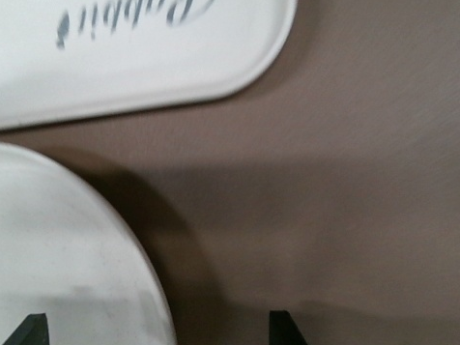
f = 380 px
Along its own axes, the gripper should go toward the plate at (17, 258) by 8 cm to the left and 1 cm up.
The forward distance from the fingertips along the gripper's pointing direction to the plate at (17, 258) is 5 cm.
